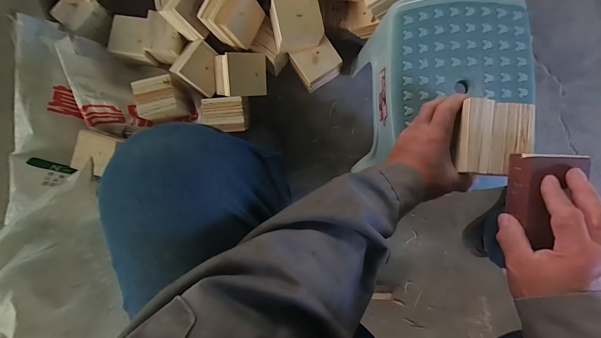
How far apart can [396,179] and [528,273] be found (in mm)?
160

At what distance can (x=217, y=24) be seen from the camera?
0.66 meters

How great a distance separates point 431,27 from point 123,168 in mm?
471

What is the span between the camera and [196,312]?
0.654 ft

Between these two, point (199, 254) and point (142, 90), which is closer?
point (199, 254)

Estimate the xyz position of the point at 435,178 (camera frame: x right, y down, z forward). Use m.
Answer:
(0.168, 0.012, 0.381)

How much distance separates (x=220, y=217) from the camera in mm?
285

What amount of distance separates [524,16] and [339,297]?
0.51m

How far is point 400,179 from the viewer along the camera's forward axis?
358 millimetres

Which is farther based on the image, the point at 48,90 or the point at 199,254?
the point at 48,90

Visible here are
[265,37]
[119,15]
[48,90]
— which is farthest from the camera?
[48,90]

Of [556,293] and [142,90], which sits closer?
[556,293]

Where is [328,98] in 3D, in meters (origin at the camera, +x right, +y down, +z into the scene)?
(0.074, -0.185, 0.803)

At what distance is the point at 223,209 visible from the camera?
0.29 meters

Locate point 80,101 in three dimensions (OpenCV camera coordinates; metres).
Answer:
(-0.594, -0.181, 0.824)

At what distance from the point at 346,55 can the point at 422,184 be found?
0.51 metres

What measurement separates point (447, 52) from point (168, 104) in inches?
25.04

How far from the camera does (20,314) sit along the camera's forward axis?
54.6 cm

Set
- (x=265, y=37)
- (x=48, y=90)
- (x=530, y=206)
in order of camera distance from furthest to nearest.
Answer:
(x=48, y=90) > (x=265, y=37) > (x=530, y=206)

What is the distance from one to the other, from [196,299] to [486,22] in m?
0.55

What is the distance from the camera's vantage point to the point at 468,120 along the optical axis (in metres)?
0.38

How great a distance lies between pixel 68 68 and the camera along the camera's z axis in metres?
0.80

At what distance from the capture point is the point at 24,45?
32.84 inches
